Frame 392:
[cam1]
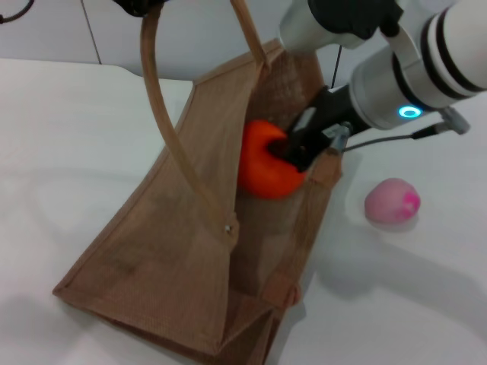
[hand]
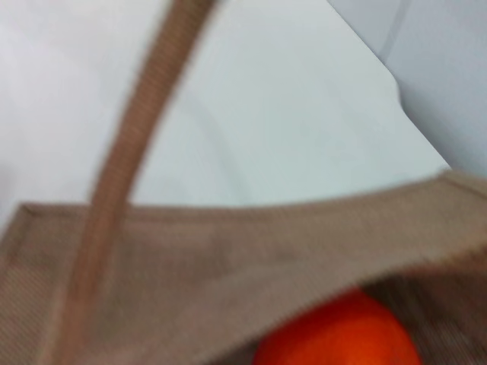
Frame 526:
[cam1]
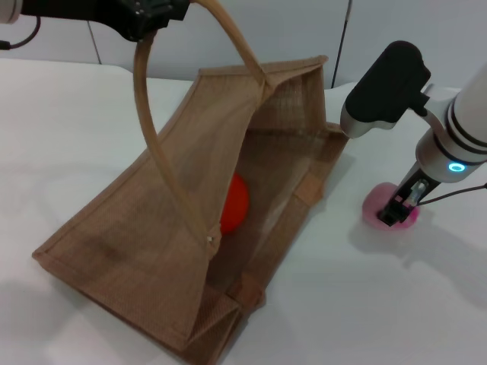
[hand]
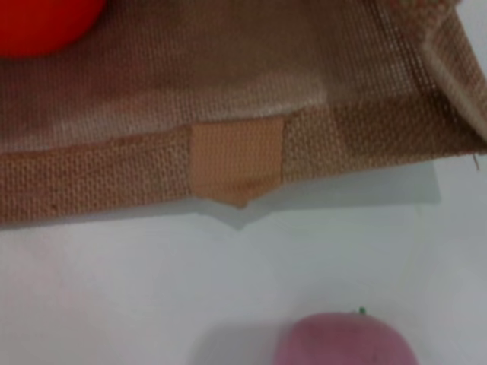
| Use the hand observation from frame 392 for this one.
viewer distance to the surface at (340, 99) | 49.2cm |
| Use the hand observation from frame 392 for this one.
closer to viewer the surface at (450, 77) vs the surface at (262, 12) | the surface at (450, 77) |
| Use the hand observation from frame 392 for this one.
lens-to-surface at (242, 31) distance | 53.7cm |
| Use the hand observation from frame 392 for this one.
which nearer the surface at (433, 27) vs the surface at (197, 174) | the surface at (197, 174) |
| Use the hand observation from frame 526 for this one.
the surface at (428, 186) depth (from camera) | 23.7cm |
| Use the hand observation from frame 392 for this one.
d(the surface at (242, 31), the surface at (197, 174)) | 21.4cm |
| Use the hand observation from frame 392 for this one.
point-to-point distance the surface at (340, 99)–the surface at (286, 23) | 13.3cm |
